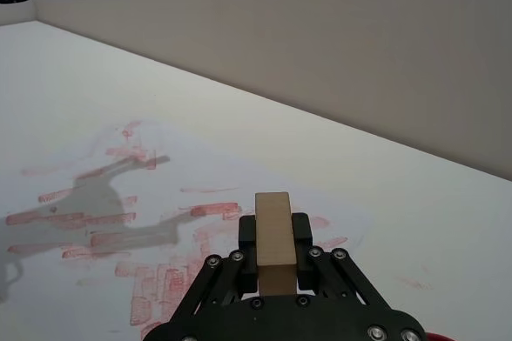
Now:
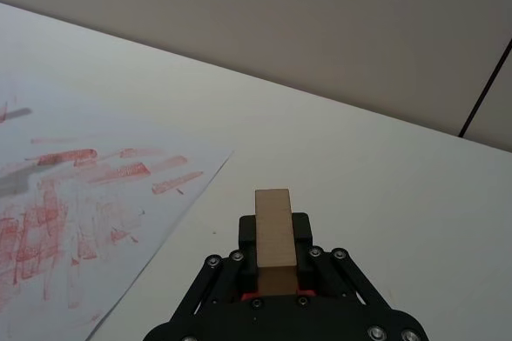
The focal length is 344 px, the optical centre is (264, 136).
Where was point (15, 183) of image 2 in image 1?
[174, 232]
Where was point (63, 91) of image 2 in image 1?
[200, 140]
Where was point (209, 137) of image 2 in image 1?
[345, 197]
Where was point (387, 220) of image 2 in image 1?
out of view
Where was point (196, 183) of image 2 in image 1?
hidden
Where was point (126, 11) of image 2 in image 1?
[251, 64]
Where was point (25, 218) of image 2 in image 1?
[188, 271]
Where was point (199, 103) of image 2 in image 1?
[328, 159]
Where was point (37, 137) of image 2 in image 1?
[185, 186]
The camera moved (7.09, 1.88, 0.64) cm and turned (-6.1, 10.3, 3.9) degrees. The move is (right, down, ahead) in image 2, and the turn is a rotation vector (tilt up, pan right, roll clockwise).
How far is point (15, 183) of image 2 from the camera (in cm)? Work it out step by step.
Match in image 1: (174, 232)
Lens distortion: small
Without the rotation = (174, 232) rotated by (6.1, -10.3, -3.9) degrees = (113, 206)
Parallax in x = 113 - 15 = 98 px
Pixels from centre = 113 - 264 = -151 px
Depth = (focal length * move right - pixels from centre * move ahead) / parallax = (344 * 7.09 - (-151) * 0.64) / 98 = (2438.96 - (-96.64)) / 98 = 2535.6 / 98 = 25.9 cm
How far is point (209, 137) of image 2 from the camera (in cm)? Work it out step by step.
Match in image 1: (345, 197)
Lens distortion: small
Without the rotation = (345, 197) rotated by (6.1, -10.3, -3.9) degrees = (284, 155)
Parallax in x = 284 - 209 = 75 px
Pixels from centre = 284 - 264 = 20 px
Depth = (focal length * move right - pixels from centre * move ahead) / parallax = (344 * 7.09 - 20 * 0.64) / 75 = (2438.96 - 12.8) / 75 = 2426.16 / 75 = 32.3 cm
